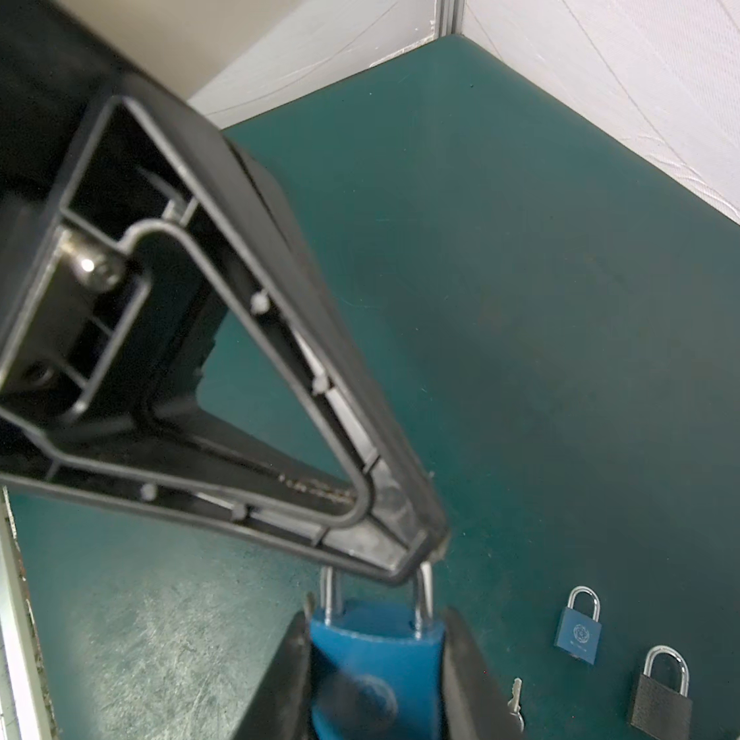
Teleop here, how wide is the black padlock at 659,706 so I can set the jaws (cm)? 3.5 cm
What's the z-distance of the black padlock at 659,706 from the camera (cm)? 27.0 cm
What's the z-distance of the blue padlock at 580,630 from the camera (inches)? 11.4 in
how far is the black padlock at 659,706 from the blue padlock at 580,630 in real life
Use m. 0.055 m
